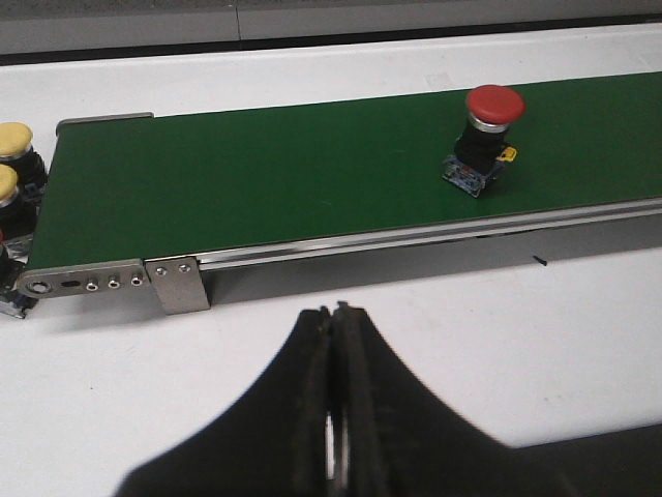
Q1. In this photo, which edge of the red button near (494, 104) faces toward the yellow button near (14, 134): left or right?
a) right
b) left
A1. b

Q2. Nudge the yellow button near (14, 134) a little rightward in the picture: are the red button near (494, 104) and the yellow button near (14, 134) then further apart or closer together?
a) closer together
b) further apart
A2. a

